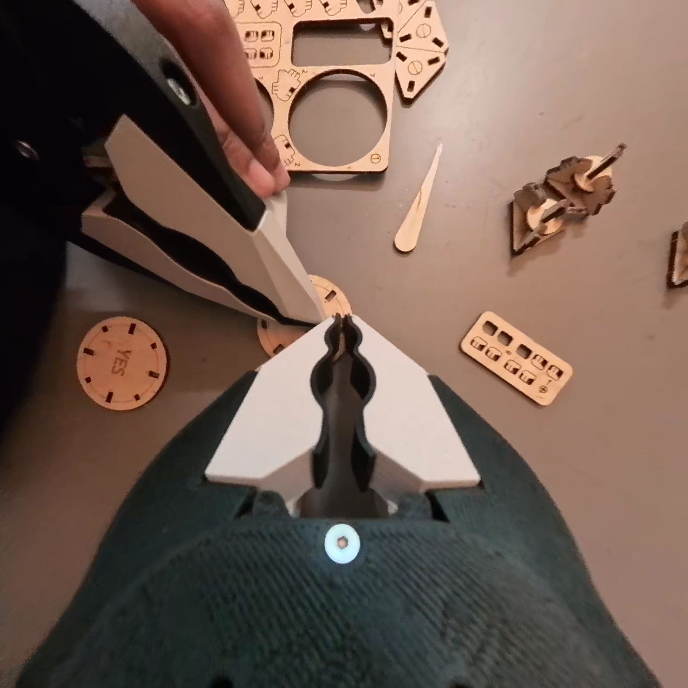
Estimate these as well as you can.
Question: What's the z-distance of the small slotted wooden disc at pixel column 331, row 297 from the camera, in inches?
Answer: 6 inches

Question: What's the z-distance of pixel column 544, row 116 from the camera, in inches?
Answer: 6 inches

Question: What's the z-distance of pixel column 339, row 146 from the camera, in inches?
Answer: 6 inches

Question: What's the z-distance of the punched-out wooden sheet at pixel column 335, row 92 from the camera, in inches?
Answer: 6 inches

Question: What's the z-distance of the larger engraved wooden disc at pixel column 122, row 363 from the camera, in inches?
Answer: 6 inches

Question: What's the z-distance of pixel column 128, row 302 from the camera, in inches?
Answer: 7 inches

